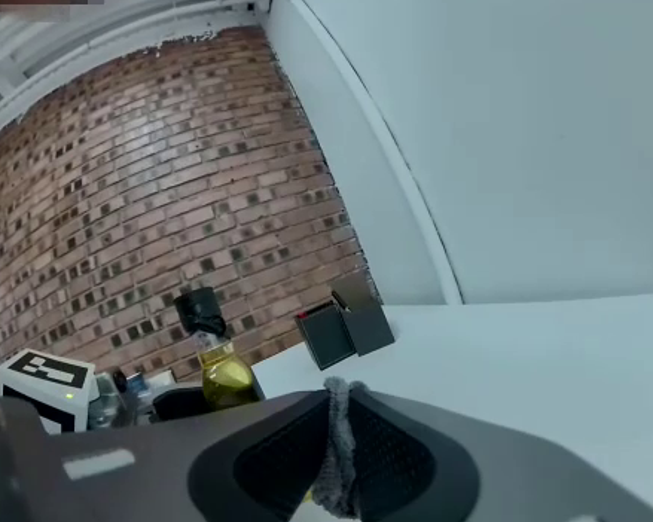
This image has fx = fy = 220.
**Depth-wise, pixel column 399, row 122 or pixel column 510, row 210: which comes first? Answer in JSON.**
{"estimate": "pixel column 510, row 210"}

**Give the depth of pixel column 271, row 396 relative to the camera. Measure in meters. Answer in JSON.**
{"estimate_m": 0.379}

**How far would I have to move to get from pixel column 228, row 319 to pixel column 155, row 348 in a straight line? Measure in meters. Answer in JSON.**
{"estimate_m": 0.283}

**How far is pixel column 167, row 225 from where the picture was taken? Measure in meters. Answer in JSON.**
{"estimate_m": 0.717}

**If you measured from the camera, would pixel column 228, row 319 or pixel column 342, row 339 be closer? Answer in JSON.**
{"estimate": "pixel column 342, row 339"}

**Checking: how far is pixel column 155, row 348 from my camera right now? Measure in meters. Answer in JSON.**
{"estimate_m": 0.639}

**Quick check: how far is pixel column 510, row 210 from pixel column 271, row 396? Measure in meters. Answer in JSON.**
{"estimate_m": 0.556}

